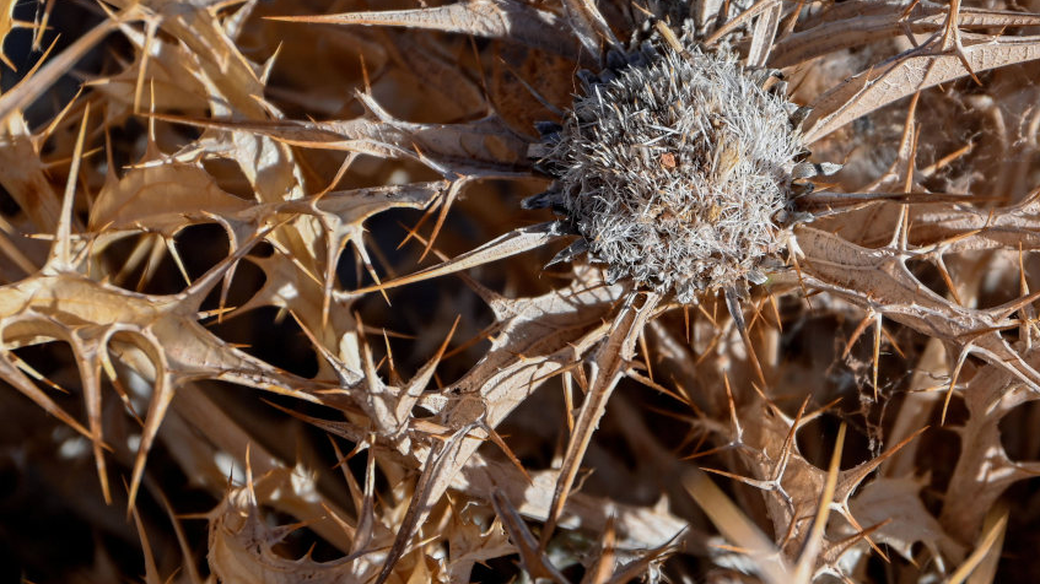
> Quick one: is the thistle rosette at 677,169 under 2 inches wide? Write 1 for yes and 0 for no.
1
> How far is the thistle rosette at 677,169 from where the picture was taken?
0.111 meters
